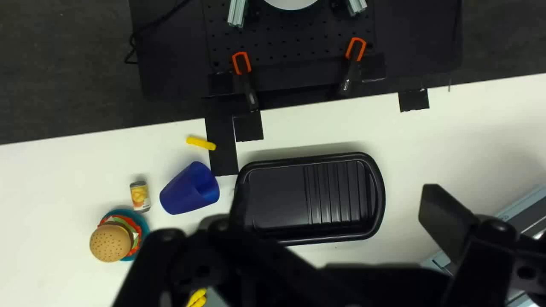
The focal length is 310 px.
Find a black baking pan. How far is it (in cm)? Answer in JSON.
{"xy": [309, 201], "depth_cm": 55.8}
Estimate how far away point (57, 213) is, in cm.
59.8
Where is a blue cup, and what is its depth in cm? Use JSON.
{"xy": [190, 192], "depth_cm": 51.4}
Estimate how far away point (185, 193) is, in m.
0.517
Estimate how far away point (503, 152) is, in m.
0.532
